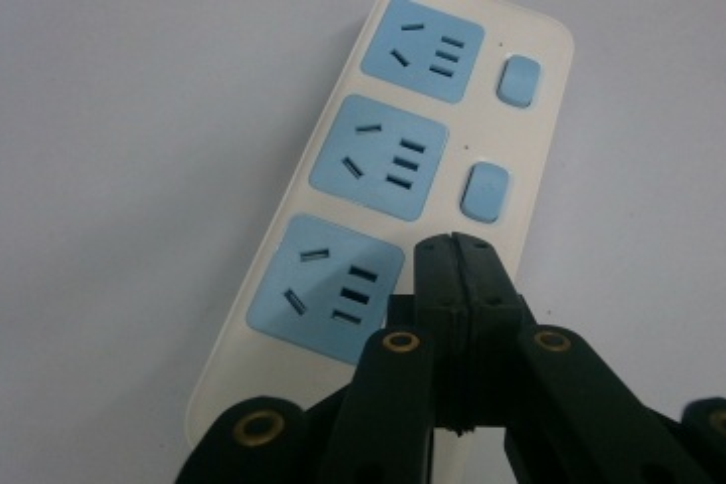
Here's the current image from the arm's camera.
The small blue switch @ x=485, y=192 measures 12 millimeters across.
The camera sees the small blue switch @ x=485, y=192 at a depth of 132 millimeters.
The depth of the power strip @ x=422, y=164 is 133 millimeters.
